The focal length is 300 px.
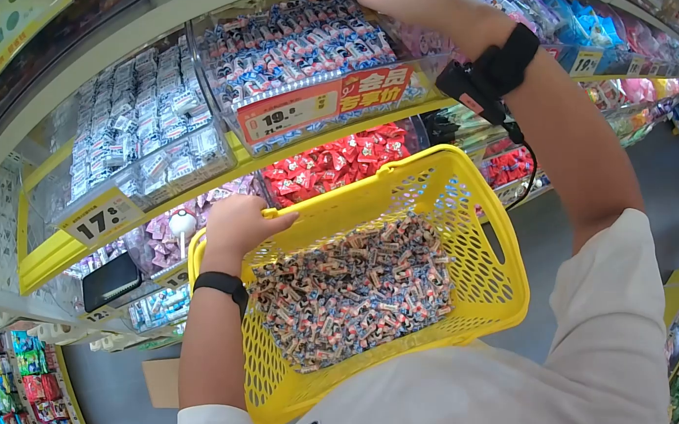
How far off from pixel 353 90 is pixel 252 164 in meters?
0.15

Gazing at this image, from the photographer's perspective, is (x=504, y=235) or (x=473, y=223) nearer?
(x=504, y=235)

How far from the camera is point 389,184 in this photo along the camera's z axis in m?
0.47

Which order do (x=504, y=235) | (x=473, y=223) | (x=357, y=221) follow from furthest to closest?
(x=357, y=221) > (x=473, y=223) > (x=504, y=235)

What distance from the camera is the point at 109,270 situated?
0.62 metres

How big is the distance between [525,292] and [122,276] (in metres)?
0.92

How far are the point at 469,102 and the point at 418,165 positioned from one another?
22.2 cm

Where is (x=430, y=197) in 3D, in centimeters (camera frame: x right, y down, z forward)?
(18.4, -3.1, 58.9)

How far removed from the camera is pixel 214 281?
0.34m

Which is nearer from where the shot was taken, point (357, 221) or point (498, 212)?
point (498, 212)

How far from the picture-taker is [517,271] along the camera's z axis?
40.0 cm

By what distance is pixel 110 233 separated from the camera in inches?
10.80

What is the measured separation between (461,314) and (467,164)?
300 millimetres

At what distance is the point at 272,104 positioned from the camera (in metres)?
0.25

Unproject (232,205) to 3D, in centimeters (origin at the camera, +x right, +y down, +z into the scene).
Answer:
(-14.7, -1.1, 39.6)

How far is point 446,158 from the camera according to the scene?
0.47 meters

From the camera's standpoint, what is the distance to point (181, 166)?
0.972ft

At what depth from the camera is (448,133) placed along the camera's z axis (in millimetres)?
498

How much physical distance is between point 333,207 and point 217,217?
0.18 metres

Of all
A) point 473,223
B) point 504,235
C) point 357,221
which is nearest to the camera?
point 504,235

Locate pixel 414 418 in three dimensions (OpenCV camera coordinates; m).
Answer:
(0.059, 0.159, 0.187)

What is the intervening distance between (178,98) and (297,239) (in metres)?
0.31
